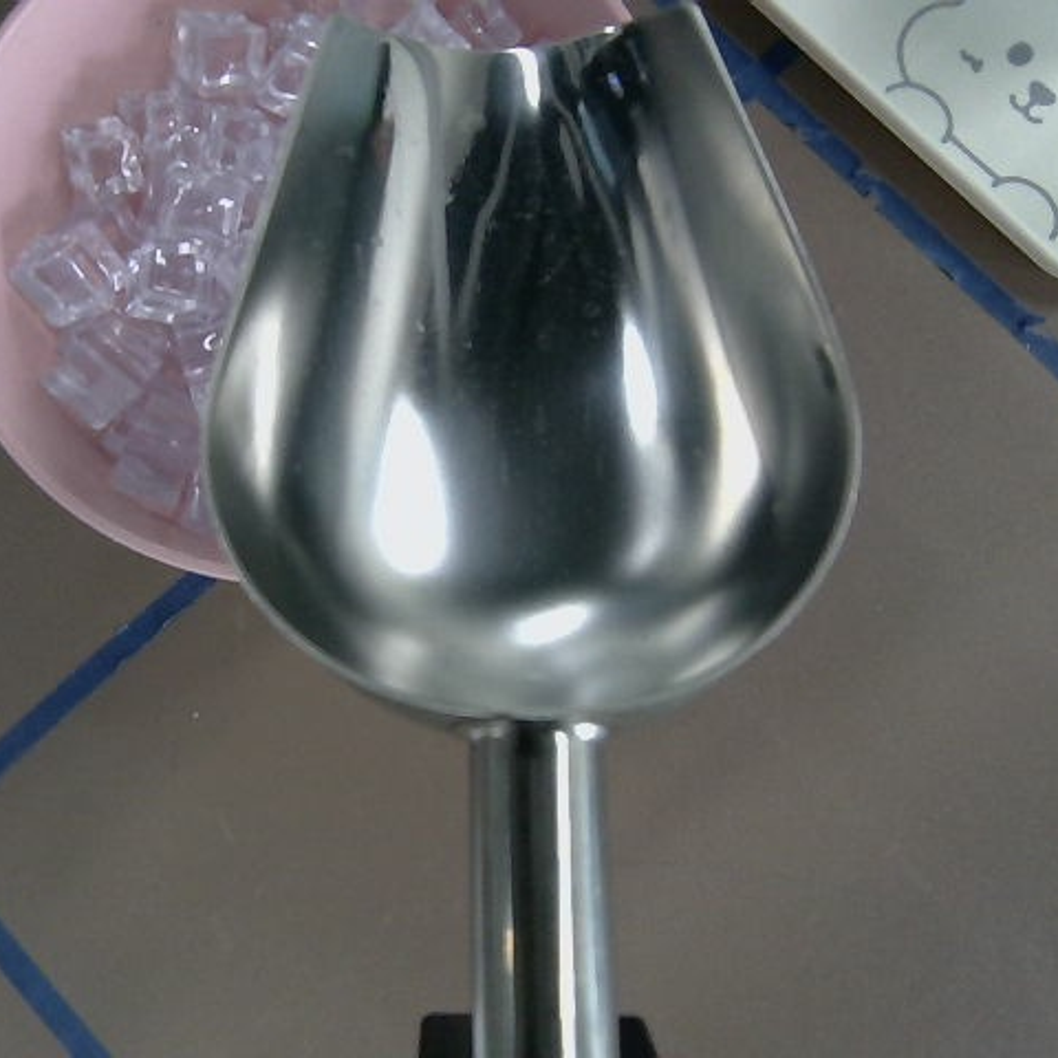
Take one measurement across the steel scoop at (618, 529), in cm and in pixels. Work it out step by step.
True size ≈ 8.0 cm
Edge pixels: (233, 554), (849, 515)
Size in the image = √((849 - 233)² + (554 - 515)²) = 617 px
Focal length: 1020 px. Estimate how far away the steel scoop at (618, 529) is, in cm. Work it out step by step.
Depth = focal length · true size / size in the image = 1020 · 8.0 / 617 = 13.2 cm
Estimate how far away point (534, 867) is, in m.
0.118
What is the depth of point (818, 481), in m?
0.131
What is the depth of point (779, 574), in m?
0.130
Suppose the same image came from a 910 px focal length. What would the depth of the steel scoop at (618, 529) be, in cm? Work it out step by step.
Depth = focal length · true size / size in the image = 910 · 8.0 / 617 = 11.8 cm
